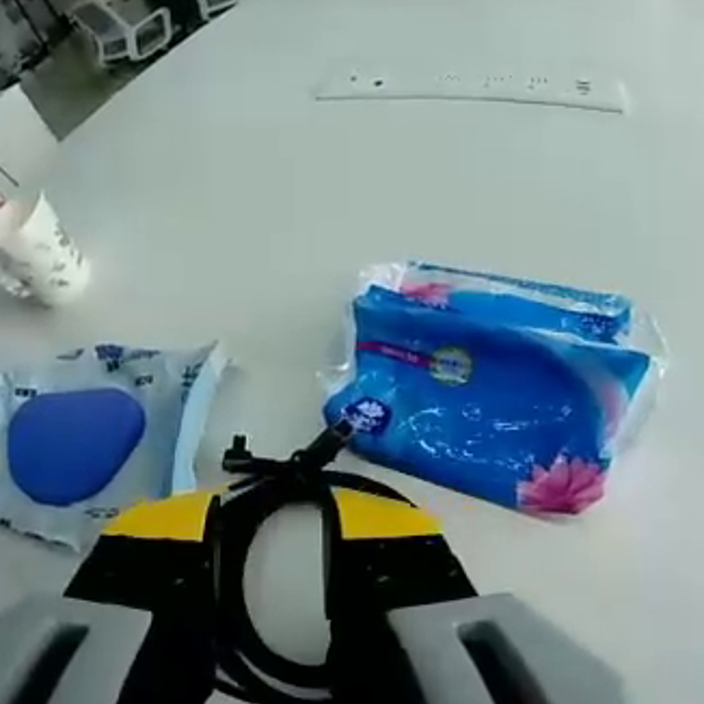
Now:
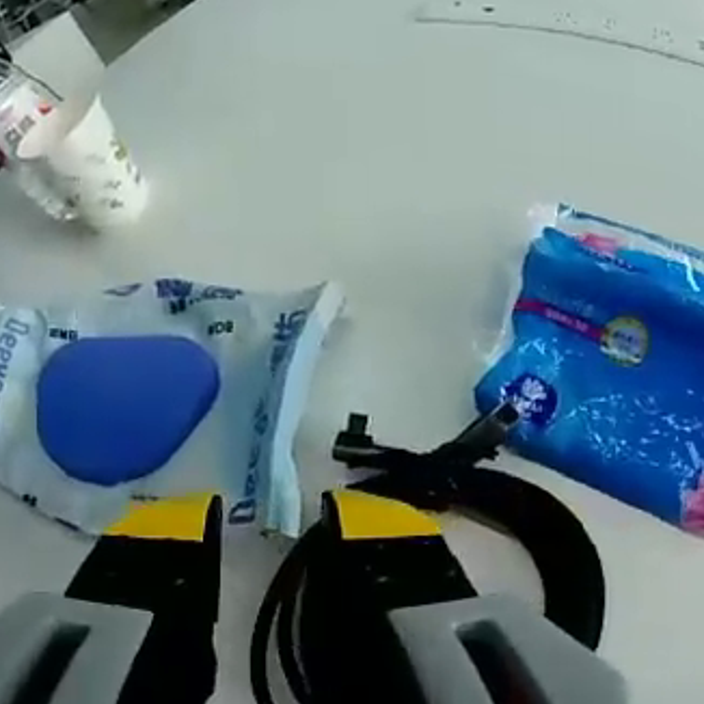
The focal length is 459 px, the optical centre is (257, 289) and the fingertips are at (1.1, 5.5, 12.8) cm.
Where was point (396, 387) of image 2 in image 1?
[270, 414]
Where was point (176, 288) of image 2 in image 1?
[110, 351]
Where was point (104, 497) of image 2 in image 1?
[62, 515]
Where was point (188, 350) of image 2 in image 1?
[121, 399]
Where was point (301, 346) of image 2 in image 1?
[196, 389]
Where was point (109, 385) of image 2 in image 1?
[61, 429]
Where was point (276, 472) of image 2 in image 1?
[176, 483]
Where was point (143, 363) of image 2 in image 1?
[87, 411]
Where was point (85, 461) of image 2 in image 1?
[46, 488]
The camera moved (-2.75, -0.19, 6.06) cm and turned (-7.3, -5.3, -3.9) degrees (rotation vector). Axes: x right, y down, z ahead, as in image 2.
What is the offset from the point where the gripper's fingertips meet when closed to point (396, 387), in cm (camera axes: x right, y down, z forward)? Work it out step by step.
Match in image 1: (270, 414)
Lens distortion: small
Corrected for the turn = (270, 414) rotated by (7.3, 5.3, 3.9) degrees = (305, 356)
Disparity in x = 305 − 396 = -91 px
Pixels from centre = 305 − 257 = 48 px
Depth = (focal length × move right − pixels from centre × move ahead) / disparity = (459 × (-2.75) − 48 × 6.06) / (-91) = (-1262.25 − 290.88) / (-91) = -1553.13 / (-91) = 17.1 cm
Right of the camera ≈ 5.4 cm
Down from the camera ≈ 3.8 cm
Offset = (right, down, depth) − fingertips = (5.4, 3.8, 17.1) − (1.1, 5.5, 12.8) = (4.3, -1.7, 4.3) cm
Would closing now pinch that exact spot? no
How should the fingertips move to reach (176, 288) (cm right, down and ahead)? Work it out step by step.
Match in image 1: (110, 351)
Lens distortion: too large to triangulate
Estimated depth ≈ 22.8 cm
Right of the camera = (x − centre x) × depth / focal length = (176 − 257) × 22.8 / 459 = -4.0 cm
Down from the camera = (y − centre y) × depth / focal length = (288 − 289) × 22.8 / 459 = 0.0 cm
Offset = (right, down, depth) − fingertips = (-4.0, 0.0, 22.8) − (1.1, 5.5, 12.8) = (-5.1, -5.5, 10.0) cm
Would closing now pinch that exact spot? no
